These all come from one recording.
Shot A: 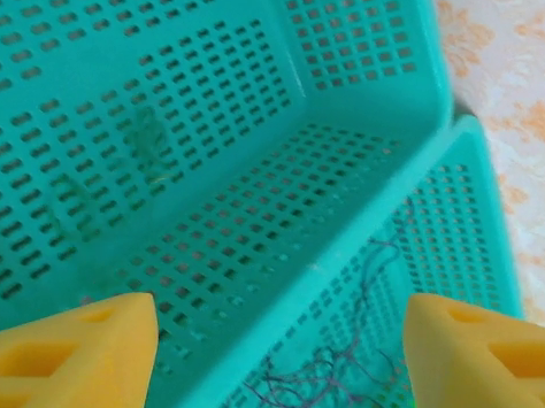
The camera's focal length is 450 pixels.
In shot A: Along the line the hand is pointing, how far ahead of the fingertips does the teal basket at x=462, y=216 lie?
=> 25.6 cm
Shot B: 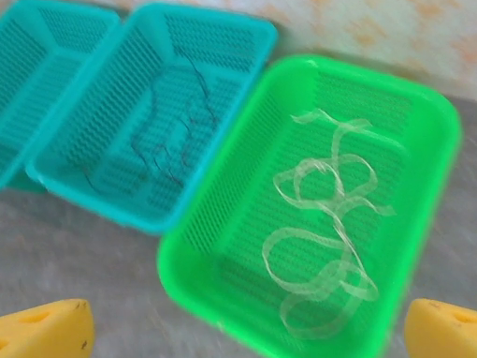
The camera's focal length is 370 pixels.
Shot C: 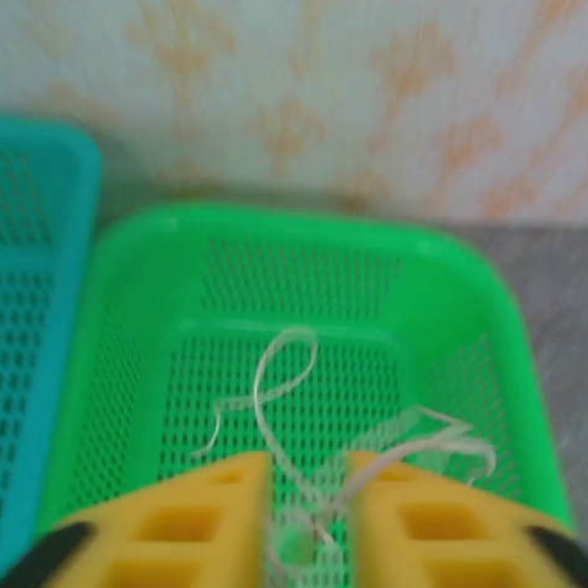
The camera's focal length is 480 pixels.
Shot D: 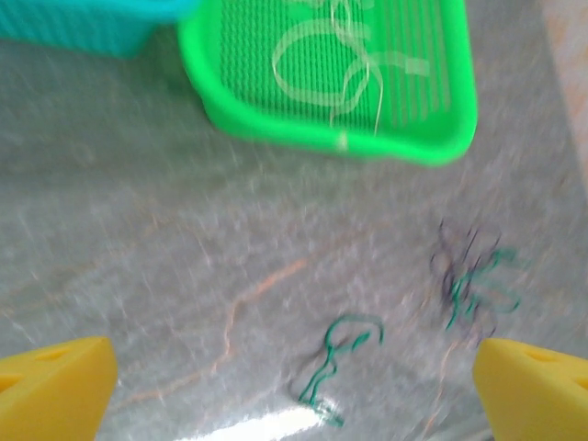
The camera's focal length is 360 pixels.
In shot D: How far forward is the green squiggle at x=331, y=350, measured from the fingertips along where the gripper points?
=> 17.6 cm
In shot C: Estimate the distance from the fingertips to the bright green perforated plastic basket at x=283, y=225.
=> 22.4 cm
